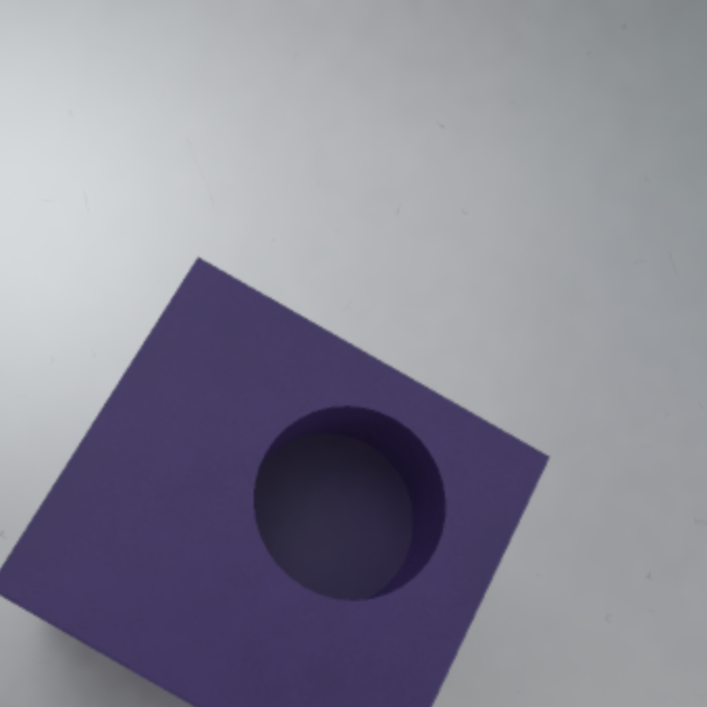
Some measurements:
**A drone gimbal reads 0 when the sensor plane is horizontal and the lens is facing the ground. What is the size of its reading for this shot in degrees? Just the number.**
21

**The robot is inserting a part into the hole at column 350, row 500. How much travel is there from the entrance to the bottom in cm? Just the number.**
2.1

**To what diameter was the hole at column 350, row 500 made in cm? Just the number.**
3.2

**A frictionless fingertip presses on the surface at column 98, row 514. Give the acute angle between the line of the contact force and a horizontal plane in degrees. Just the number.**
90

